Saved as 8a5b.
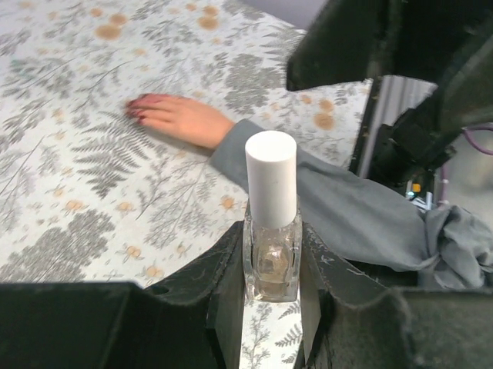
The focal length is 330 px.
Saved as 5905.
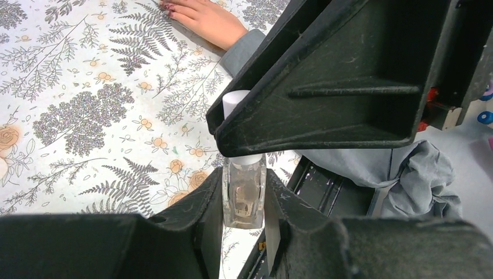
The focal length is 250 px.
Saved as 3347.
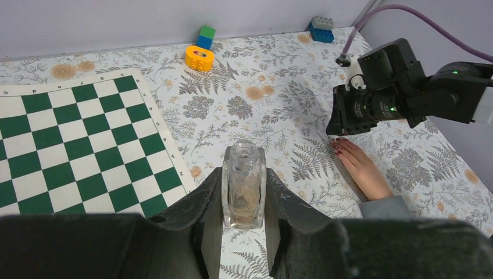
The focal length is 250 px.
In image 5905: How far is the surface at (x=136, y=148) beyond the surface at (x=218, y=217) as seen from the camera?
The extra depth of the surface at (x=136, y=148) over the surface at (x=218, y=217) is 24.3 cm.
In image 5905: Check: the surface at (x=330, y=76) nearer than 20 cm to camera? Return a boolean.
True
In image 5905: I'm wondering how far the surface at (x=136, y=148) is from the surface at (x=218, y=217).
Taking depth into account, the surface at (x=218, y=217) and the surface at (x=136, y=148) are 28.3 cm apart.
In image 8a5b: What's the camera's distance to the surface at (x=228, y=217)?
From where the picture was taken, the surface at (x=228, y=217) is about 45.2 cm away.
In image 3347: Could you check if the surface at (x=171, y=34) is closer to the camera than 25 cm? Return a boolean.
False
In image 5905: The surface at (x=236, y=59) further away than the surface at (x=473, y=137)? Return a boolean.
False
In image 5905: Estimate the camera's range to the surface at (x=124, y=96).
The depth at the surface at (x=124, y=96) is 36.7 cm.
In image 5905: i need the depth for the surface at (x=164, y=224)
The range from the camera to the surface at (x=164, y=224) is 6.9 cm.
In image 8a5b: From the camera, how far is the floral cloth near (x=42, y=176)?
Looking through the camera, the floral cloth near (x=42, y=176) is about 44.0 cm away.
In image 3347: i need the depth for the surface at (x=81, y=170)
The distance between the lens and the surface at (x=81, y=170) is 40.0 cm.
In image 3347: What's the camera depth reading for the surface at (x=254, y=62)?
The distance between the lens and the surface at (x=254, y=62) is 63.5 cm.
